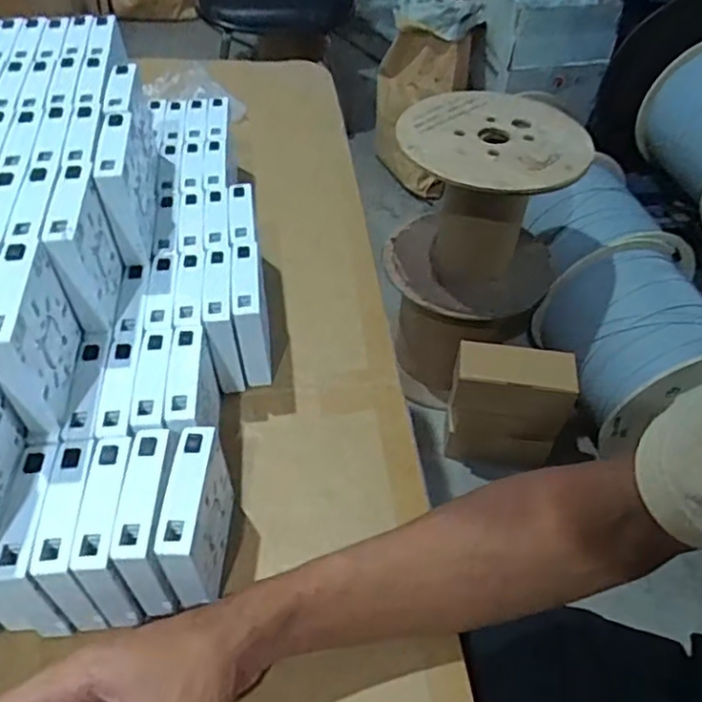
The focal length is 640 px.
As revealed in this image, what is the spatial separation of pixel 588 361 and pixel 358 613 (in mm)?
1011

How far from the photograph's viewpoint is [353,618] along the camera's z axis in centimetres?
36.3

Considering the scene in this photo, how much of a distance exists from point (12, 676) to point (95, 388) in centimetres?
17.8

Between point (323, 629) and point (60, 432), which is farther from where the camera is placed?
point (60, 432)

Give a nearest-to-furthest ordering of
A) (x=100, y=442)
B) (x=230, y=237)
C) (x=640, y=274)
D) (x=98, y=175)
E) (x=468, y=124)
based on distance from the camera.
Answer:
(x=100, y=442), (x=98, y=175), (x=230, y=237), (x=468, y=124), (x=640, y=274)

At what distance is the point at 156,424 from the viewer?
409 mm

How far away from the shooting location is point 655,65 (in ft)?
5.671

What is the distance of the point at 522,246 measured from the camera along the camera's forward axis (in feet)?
4.460

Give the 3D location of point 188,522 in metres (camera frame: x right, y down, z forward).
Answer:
(-0.094, 0.099, 0.368)

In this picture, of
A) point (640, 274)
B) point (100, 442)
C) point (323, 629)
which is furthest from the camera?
point (640, 274)

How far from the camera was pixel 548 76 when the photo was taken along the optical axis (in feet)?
5.861

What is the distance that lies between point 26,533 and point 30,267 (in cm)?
15.3

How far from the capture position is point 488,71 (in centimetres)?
188.2

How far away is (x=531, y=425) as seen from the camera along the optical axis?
1.203m

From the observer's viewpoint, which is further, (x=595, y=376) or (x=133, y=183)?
(x=595, y=376)

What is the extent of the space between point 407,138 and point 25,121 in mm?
744

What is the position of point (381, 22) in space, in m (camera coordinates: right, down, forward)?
(0.125, -1.367, 2.661)

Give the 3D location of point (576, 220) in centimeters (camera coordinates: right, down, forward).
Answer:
(49.4, -28.5, 139.9)

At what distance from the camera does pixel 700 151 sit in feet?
5.139

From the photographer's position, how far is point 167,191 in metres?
0.579

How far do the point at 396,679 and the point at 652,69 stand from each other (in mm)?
1842

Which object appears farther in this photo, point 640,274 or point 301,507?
point 640,274

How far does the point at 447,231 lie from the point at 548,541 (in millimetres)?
893
